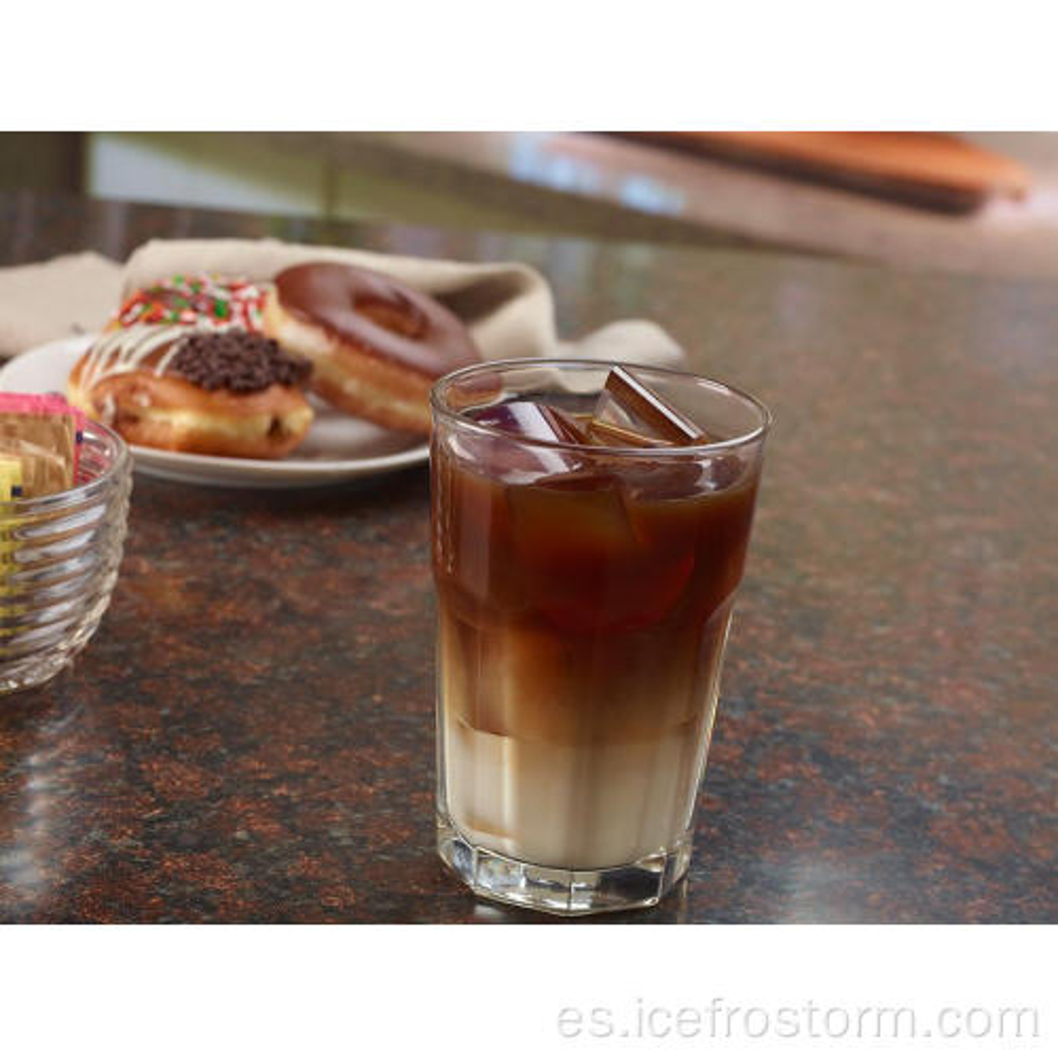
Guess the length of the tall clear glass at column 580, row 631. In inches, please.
about 5.1 inches

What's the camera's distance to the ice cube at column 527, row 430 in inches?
about 20.6 inches

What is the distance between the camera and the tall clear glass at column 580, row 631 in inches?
about 20.4 inches

